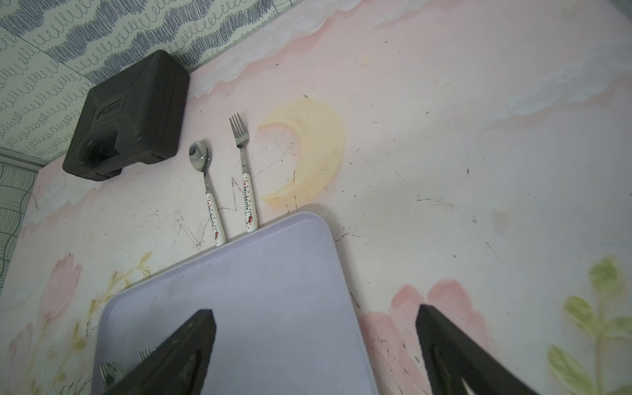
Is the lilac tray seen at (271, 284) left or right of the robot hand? left
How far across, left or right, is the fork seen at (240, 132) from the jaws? left by 4.7 inches
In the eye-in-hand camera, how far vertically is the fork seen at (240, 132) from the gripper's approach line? up by 0.5 inches
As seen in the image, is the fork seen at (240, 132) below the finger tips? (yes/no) no
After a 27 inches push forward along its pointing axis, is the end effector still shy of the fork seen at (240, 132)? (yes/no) no
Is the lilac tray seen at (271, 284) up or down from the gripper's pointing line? down
